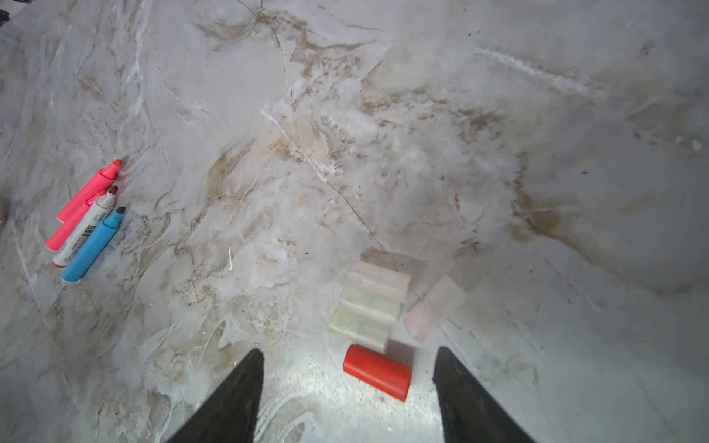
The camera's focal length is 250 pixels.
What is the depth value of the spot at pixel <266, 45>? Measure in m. It's roughly 0.208 m from the lens.
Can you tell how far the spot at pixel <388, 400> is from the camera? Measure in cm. Depth: 15.0 cm.
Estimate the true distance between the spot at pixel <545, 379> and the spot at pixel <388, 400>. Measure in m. Looks like 0.083 m.
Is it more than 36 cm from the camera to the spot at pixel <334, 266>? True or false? false
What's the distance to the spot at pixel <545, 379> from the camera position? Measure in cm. Roughly 12.2 cm.
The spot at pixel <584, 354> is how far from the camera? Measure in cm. Roughly 11.7 cm.
